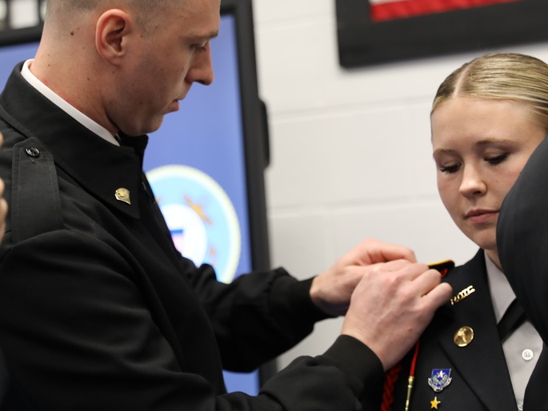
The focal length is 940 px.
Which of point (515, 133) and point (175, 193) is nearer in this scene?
point (515, 133)

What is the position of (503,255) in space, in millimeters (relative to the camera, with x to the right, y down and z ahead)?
(263, 57, 1070)

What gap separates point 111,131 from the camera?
1562 mm

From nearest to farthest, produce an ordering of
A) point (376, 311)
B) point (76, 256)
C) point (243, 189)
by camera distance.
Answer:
point (76, 256) → point (376, 311) → point (243, 189)

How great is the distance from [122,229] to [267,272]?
22.2 inches

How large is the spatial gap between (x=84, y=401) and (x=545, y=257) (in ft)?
2.11

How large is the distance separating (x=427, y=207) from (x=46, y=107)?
1.15 meters

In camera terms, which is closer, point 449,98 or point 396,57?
point 449,98

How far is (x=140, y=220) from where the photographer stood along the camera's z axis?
5.04 ft

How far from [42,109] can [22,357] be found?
400 millimetres

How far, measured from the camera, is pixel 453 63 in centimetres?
226

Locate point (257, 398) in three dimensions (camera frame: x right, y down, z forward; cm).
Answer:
(-2, 28, 138)

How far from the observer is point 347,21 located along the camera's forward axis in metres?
2.37

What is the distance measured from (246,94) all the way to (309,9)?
38 centimetres

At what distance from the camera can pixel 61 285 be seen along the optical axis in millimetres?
1265

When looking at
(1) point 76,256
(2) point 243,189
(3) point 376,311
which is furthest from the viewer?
(2) point 243,189

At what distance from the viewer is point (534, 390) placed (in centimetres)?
142

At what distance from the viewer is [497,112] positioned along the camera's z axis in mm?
1511

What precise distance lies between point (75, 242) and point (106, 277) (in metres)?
0.06

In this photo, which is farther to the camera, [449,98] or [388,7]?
[388,7]

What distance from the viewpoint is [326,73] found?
241 centimetres

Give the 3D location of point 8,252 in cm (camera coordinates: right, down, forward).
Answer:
(-35, 6, 126)

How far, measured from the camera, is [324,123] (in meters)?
2.42
